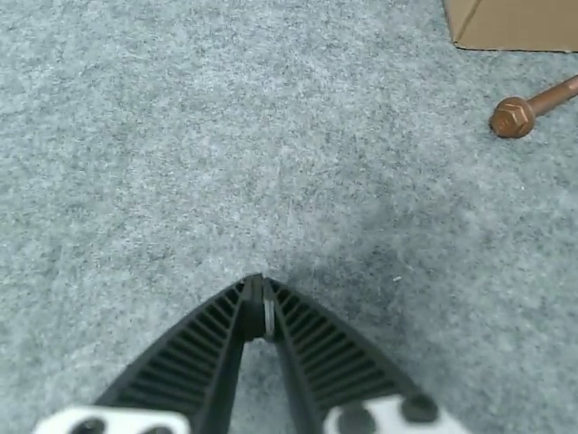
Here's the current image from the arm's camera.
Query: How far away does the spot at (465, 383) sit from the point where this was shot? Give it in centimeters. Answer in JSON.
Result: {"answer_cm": 15.7}
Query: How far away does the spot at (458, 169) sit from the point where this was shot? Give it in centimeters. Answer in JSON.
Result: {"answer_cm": 19.5}
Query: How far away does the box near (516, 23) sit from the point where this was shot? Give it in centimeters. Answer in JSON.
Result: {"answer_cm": 21.9}
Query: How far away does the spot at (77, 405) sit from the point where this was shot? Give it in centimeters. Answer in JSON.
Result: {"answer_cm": 14.6}
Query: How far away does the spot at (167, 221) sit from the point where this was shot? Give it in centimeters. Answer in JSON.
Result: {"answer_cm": 17.7}
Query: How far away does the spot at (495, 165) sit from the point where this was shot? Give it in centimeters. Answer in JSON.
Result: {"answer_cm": 19.7}
